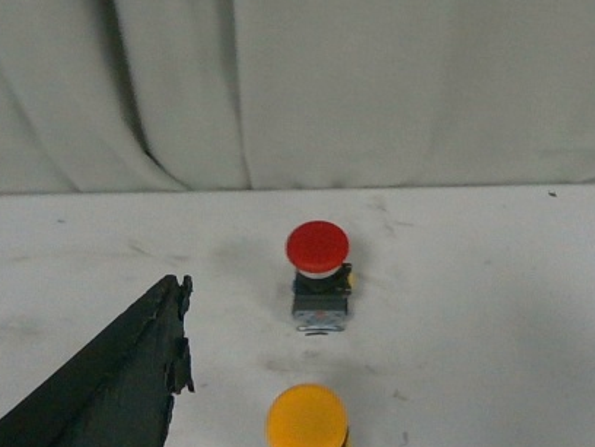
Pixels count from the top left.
Prompt: On screen, must the cap at pixel (317, 246) move down or up to reach the yellow button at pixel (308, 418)?
Response: down

Prompt: State whether the yellow button appears to the left or right of the gripper in the photo.
Response: left

Prompt: Are my jaws positioned on the left of the cap at pixel (317, 246)?
Response: No.

